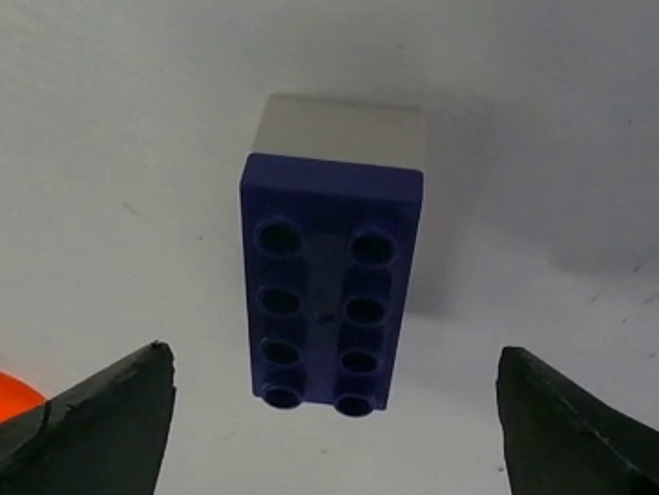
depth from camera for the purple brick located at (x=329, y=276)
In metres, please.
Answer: 0.133
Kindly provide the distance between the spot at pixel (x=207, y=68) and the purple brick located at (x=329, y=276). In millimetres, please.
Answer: 46
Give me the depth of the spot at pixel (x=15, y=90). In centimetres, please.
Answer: 14.8
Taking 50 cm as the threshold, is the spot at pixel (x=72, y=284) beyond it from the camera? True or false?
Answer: false
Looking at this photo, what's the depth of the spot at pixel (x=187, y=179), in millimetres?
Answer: 160
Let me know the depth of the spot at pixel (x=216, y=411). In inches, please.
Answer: 8.9
